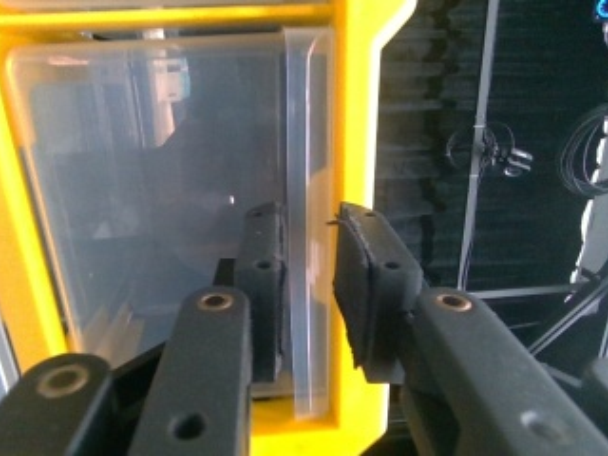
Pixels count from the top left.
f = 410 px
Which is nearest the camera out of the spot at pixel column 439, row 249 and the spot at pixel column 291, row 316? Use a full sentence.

From the camera's viewpoint, the closer of the spot at pixel column 439, row 249 and the spot at pixel column 291, row 316 is the spot at pixel column 291, row 316.

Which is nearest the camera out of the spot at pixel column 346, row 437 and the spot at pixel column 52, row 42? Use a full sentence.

From the camera's viewpoint, the closer of the spot at pixel column 346, row 437 and the spot at pixel column 52, row 42 is the spot at pixel column 52, row 42.

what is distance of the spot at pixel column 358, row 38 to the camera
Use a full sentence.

From where the picture was taken, the spot at pixel column 358, row 38 is about 9.5 cm away.

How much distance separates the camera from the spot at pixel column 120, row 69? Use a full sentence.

The distance between the lens and the spot at pixel column 120, row 69 is 8.9 cm.

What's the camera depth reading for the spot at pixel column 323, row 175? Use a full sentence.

The range from the camera to the spot at pixel column 323, row 175 is 9.5 cm.

